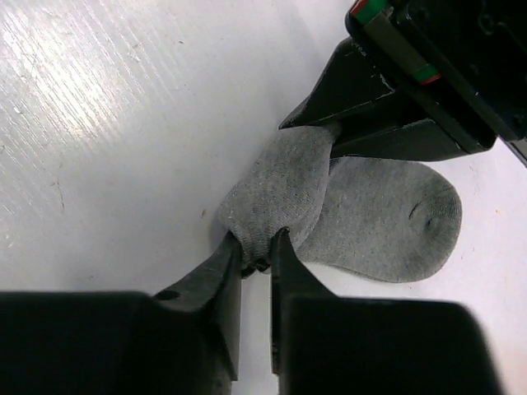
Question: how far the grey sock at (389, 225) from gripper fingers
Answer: 10.6cm.

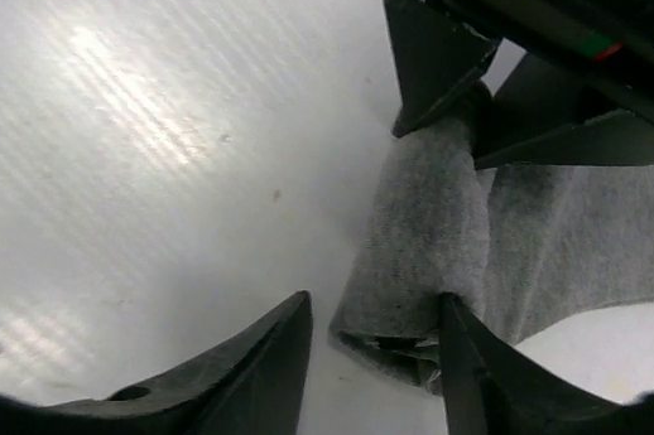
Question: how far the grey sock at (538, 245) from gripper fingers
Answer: 6.8cm.

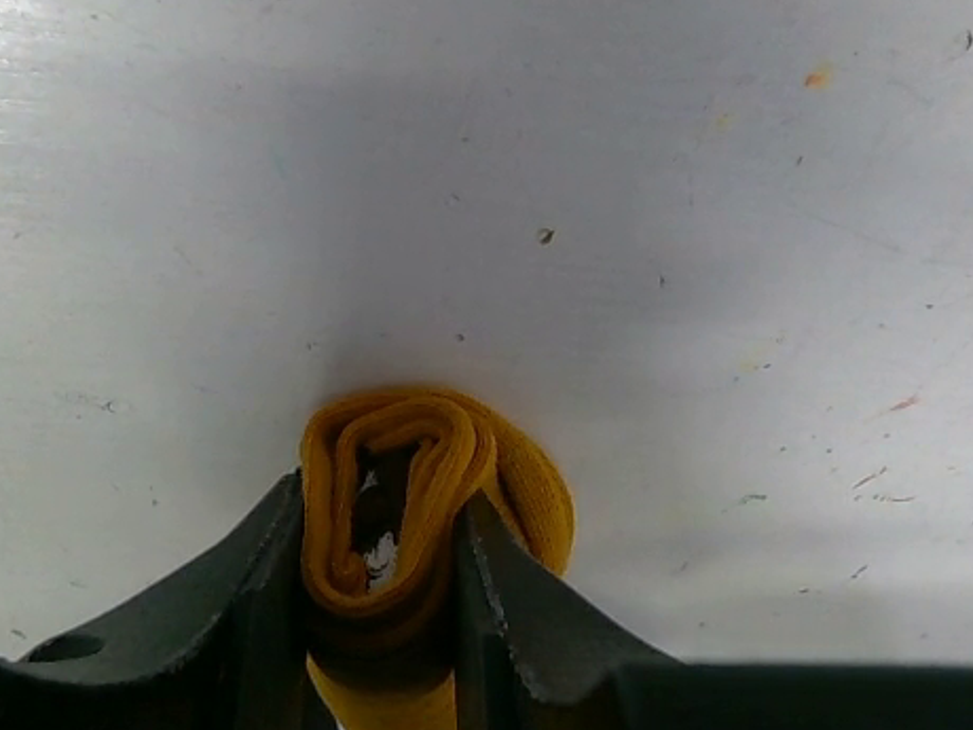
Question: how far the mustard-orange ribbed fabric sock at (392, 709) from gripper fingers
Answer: 3.7cm.

